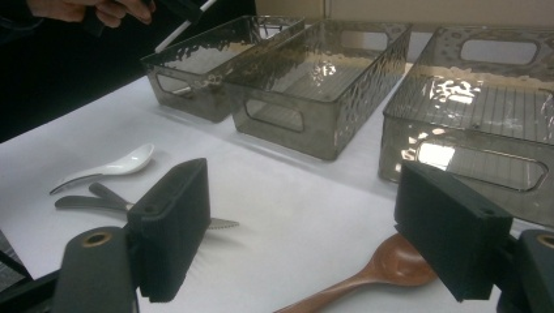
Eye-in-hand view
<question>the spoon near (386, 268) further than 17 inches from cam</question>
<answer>No.</answer>
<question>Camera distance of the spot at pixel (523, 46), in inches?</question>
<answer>~15.8 inches.</answer>
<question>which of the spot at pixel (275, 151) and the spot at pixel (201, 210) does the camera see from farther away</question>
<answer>The spot at pixel (275, 151).</answer>
